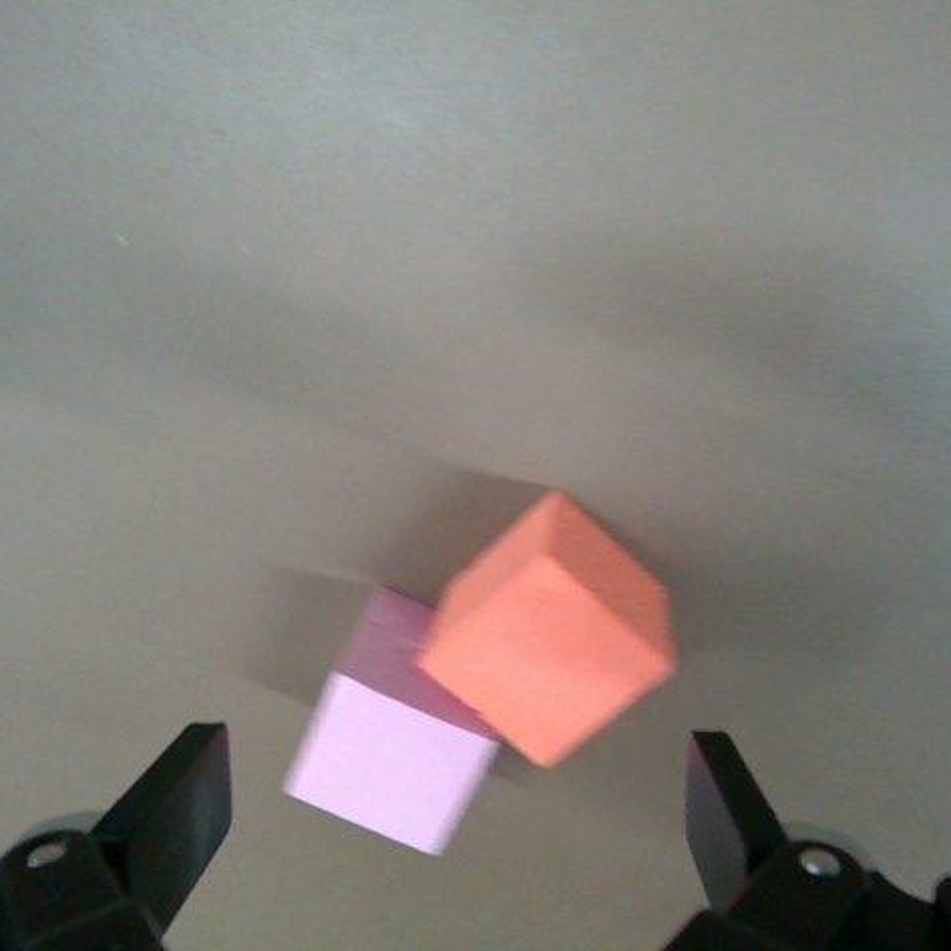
Query: For alignment with the orange block at pixel (x=553, y=628), what lateral step should the arm take in inches?
Result: 1 right
Query: how far ahead along the gripper direction is the orange block at pixel (x=553, y=628)
Measure in inches.
Result: 4
Query: In this image, how far are the gripper's fingertips from the pink cube at pixel (x=393, y=758) in inches?
Result: 5
